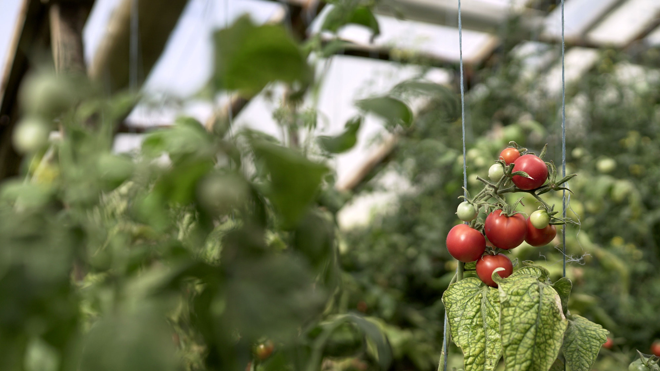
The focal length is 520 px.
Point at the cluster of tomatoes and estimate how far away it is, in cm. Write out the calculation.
Pixel: (502, 221)
Edge pixels: (477, 274), (540, 159)
Apparent size = √((540 − 477)² + (274 − 159)²) = 131 px
Physical size ≈ 11.5 cm
Depth = focal length × physical size / apparent size = 520 × 11.5 / 131 = 45.6 cm
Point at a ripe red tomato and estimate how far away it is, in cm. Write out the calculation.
Pixel: (465, 243)
Edge pixels: (448, 233), (482, 253)
Apparent size = √((482 − 448)² + (253 − 233)²) = 39 px
Physical size ≈ 3.5 cm
Depth = focal length × physical size / apparent size = 520 × 3.5 / 39 = 46.7 cm
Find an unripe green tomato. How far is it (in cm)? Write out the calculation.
Pixel: (46, 94)
Edge pixels: (20, 94), (74, 95)
Apparent size = √((74 − 20)² + (95 − 94)²) = 54 px
Physical size ≈ 3.8 cm
Depth = focal length × physical size / apparent size = 520 × 3.8 / 54 = 36.6 cm
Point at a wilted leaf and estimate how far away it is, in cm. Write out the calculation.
Pixel: (474, 322)
Edge pixels: (464, 279), (485, 369)
Apparent size = √((485 − 464)² + (369 − 279)²) = 92 px
Physical size ≈ 8.1 cm
Depth = focal length × physical size / apparent size = 520 × 8.1 / 92 = 45.8 cm
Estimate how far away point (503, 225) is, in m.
0.447
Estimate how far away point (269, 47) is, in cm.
28.2
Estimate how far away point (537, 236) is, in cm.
46.8
